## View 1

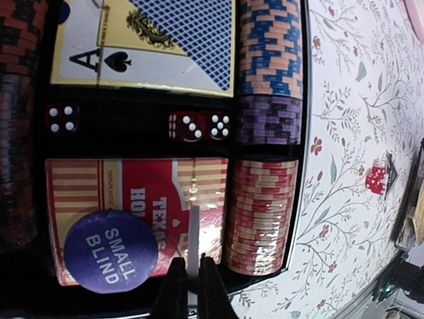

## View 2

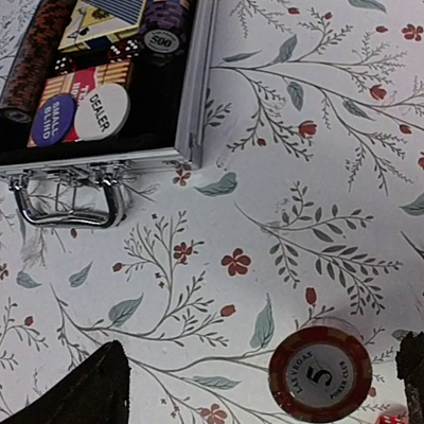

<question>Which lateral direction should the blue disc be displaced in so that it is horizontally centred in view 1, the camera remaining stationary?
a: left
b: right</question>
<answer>b</answer>
